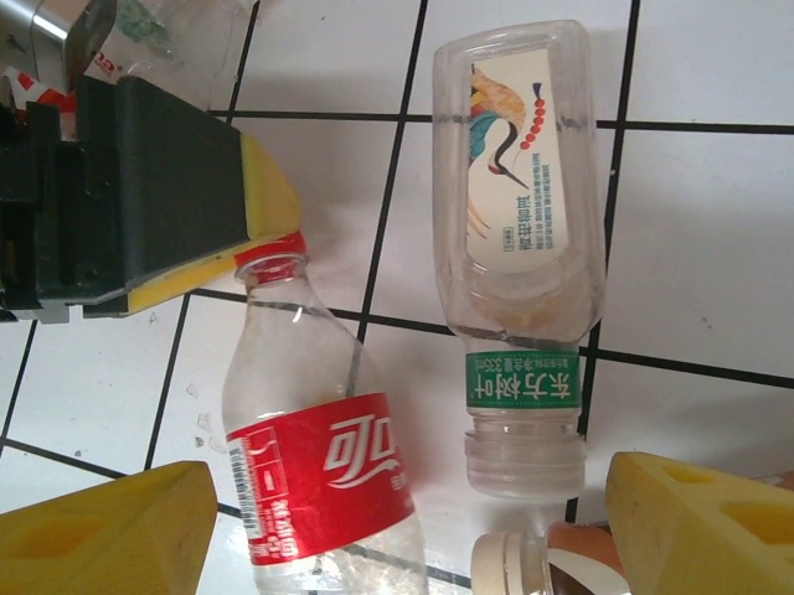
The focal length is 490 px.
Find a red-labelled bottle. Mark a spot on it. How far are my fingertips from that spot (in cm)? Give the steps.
Where the fingertips would meet: at (407, 483), depth ≈ 9.3 cm
Red-labelled bottle: at (326, 507), depth ≈ 15.5 cm
Ahead = object depth - fingertip depth = 15.5 - 9.3 = 6.2 cm
Right of the fingertips ≈ -2.4 cm
Down from the fingertips ≈ 3.1 cm
Straight-line distance = √(ahead² + right² + down²) = √(6.2² + (-2.4)² + 3.1²) = 7.3 cm
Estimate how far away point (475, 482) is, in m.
0.165
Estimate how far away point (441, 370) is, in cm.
21.4
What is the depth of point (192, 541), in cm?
8.5
